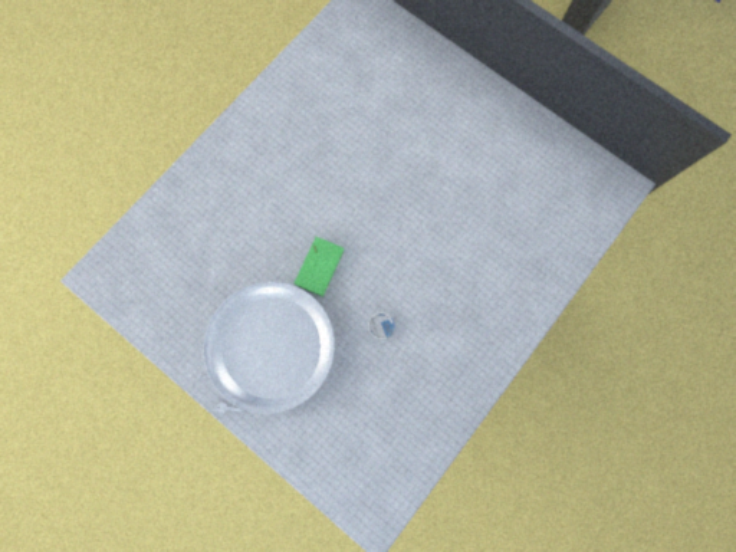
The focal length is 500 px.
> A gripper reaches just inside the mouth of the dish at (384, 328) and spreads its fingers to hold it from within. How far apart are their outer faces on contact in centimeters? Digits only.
4.7
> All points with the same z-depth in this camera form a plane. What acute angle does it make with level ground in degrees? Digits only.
12
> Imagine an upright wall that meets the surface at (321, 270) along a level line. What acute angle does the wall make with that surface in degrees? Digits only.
90
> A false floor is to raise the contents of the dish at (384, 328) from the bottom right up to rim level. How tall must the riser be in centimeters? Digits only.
1.0
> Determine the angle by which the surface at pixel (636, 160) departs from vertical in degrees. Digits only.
1
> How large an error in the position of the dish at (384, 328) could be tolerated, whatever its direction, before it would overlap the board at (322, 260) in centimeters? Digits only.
10.2
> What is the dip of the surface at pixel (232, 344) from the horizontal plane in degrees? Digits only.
0
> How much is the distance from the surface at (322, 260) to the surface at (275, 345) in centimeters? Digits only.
19.0
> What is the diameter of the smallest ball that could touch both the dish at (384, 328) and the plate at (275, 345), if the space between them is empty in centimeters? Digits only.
6.9
